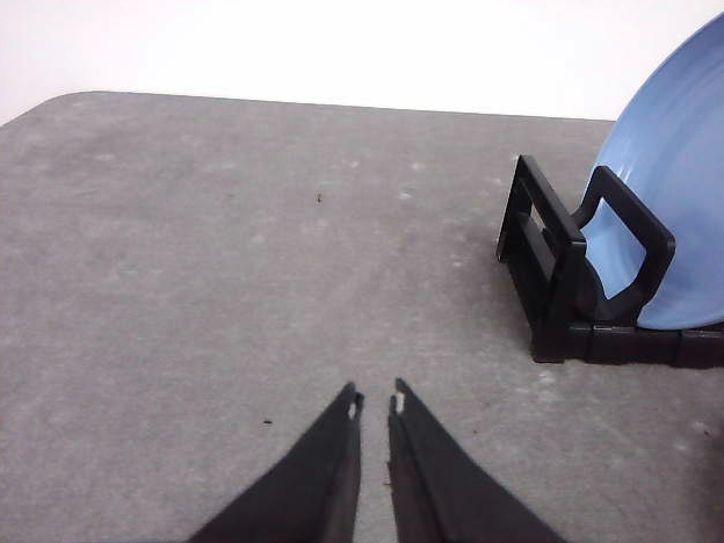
1. Need the farther of the surface at column 330, row 163 and the surface at column 627, row 130 from the camera.
The surface at column 330, row 163 is further.
2. From this vantage point, how far off is the surface at column 436, row 135? Report lengths in inches.
Looks like 24.6 inches.
3. What's the additional depth of the surface at column 464, row 224 compared with the surface at column 441, row 501? Report lengths in inches.
Estimated 14.2 inches.
4. What's the distance to the surface at column 204, row 153 from the camera position? Report lengths in inches.
Depth: 21.2 inches.
